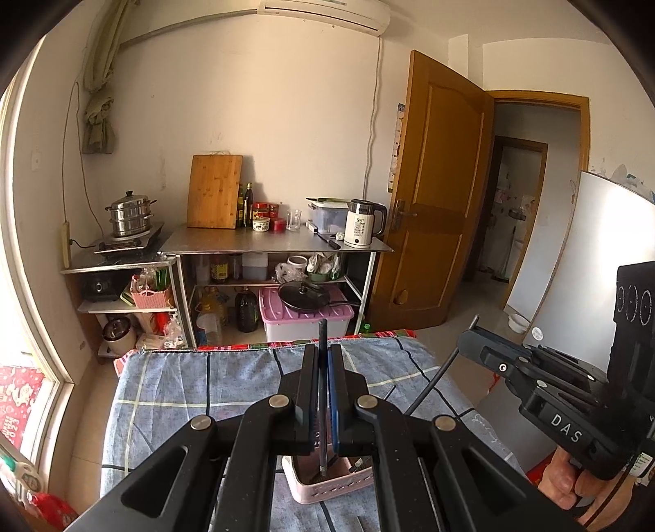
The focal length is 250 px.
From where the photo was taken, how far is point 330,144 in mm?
1399

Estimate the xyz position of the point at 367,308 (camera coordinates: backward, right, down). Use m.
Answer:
(-1.648, 0.282, 0.144)

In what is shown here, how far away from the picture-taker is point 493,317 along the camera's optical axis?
2246 millimetres

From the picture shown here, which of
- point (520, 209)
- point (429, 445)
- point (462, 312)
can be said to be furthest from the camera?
point (520, 209)

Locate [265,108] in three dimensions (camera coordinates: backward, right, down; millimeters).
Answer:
(-1181, -346, -1046)

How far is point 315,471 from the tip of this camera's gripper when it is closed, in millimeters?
270

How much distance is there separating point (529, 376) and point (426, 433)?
0.088m

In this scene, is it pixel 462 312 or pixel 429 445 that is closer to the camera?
pixel 429 445

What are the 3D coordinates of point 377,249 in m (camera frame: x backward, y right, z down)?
(-1.296, 0.278, -0.195)

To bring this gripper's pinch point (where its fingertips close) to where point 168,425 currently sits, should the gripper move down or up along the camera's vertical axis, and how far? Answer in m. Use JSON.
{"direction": "down", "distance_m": 0.221}

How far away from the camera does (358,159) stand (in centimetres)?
149.3

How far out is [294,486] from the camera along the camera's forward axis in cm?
28.6

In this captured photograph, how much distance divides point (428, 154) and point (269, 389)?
1424mm

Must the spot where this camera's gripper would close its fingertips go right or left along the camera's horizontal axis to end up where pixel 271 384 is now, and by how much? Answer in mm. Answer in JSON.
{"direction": "left", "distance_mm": 110}

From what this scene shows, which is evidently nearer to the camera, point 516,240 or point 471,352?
point 471,352

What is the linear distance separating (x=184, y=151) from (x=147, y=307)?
90.8 centimetres

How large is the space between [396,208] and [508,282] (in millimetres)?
3155

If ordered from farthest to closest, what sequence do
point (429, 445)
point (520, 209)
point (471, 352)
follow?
point (520, 209)
point (471, 352)
point (429, 445)

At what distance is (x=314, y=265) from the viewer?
62.10 inches

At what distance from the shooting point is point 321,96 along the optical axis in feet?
4.024

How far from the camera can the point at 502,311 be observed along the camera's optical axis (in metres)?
2.388

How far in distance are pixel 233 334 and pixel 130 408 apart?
4.204 ft

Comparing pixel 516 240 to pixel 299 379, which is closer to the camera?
pixel 299 379

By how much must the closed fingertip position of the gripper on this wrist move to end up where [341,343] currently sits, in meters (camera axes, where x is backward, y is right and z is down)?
(-0.496, 0.043, 0.108)

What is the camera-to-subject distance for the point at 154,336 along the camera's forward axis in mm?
1307

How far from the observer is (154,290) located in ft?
3.410

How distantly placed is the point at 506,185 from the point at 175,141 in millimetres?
3781
